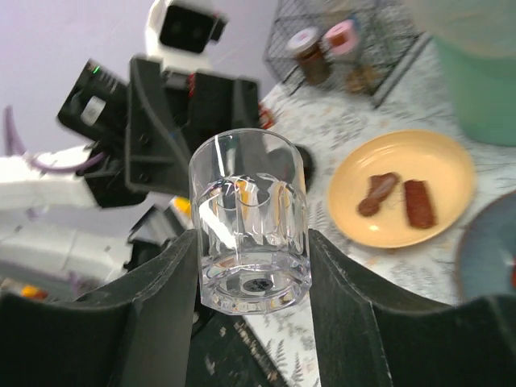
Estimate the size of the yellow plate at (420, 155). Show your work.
True size ≈ 19.7 cm
Edge pixels: (329, 206), (474, 170)
Size in pixels = √((474 - 329)² + (206 - 170)²) = 149 px
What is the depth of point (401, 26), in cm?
59.1
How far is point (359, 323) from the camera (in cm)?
6.4
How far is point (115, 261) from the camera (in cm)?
49.1
